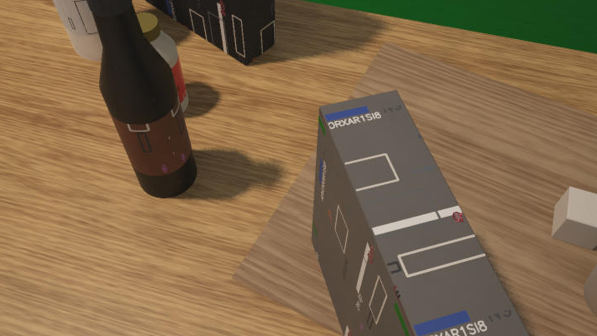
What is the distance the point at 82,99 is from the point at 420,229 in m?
0.458

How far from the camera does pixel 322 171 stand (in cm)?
38.9

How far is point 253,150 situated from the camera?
57.1 cm

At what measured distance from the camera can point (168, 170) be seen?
0.500 metres

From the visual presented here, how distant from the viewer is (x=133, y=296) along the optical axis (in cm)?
47.6

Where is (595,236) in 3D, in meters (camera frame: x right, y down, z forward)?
(0.271, 0.062, 0.488)

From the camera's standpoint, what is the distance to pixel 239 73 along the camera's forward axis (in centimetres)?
63.7

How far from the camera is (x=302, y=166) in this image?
559mm

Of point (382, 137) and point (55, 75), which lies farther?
point (55, 75)

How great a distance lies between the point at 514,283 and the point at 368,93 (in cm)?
25.9

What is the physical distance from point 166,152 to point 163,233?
8.4cm

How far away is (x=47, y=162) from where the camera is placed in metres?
0.559

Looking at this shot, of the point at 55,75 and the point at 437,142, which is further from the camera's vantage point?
the point at 55,75

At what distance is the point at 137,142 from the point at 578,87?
1.649ft

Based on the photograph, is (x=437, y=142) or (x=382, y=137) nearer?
(x=382, y=137)

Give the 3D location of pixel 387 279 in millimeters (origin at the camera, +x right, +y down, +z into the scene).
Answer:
(48, 61, 290)

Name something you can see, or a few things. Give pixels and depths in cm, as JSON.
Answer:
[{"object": "block", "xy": [582, 218], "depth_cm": 48.3}, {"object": "bottle", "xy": [139, 91], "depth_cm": 41.7}]

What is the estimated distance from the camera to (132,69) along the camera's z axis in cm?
40.6
